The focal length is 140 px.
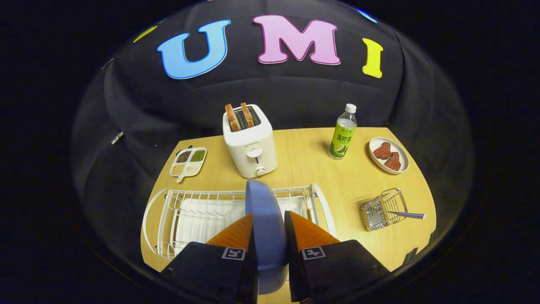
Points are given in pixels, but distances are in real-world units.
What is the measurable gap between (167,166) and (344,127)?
2.226 feet

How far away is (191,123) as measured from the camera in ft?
1.817

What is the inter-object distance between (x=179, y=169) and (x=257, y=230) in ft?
1.539

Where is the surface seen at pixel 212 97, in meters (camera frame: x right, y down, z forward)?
(-0.249, -0.281, 0.472)

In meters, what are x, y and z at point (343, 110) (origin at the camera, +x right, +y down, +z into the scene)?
(0.350, -0.274, 0.597)

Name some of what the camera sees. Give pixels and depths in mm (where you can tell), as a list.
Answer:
- small wire basket (382, 209)
- wooden table (311, 160): 462 mm
- small oval plate (388, 155): 409 mm
- white divided dish (188, 162): 444 mm
- green-labelled bottle (343, 134): 362 mm
- spoon (407, 215)

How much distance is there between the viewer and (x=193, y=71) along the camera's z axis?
0.356 metres

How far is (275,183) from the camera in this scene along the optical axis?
1.332ft

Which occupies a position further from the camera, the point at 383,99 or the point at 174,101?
the point at 383,99

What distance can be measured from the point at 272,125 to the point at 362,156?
16.51 inches

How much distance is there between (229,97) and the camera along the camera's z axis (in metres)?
0.487

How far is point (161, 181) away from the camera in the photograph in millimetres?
403

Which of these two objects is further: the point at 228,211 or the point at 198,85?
the point at 198,85

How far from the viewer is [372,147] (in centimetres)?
45.8

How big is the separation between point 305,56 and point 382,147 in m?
0.520

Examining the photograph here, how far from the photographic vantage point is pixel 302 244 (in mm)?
77

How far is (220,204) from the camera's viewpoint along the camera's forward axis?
1.109ft

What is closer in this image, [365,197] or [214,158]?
[365,197]
